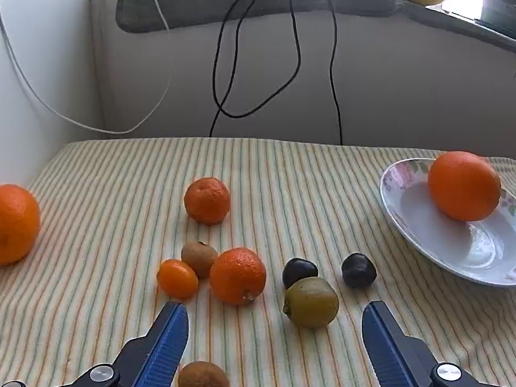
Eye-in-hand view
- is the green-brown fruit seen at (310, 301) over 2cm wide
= yep
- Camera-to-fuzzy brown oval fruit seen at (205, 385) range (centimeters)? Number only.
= 15.1
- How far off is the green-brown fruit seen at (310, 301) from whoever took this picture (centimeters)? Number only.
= 19.1
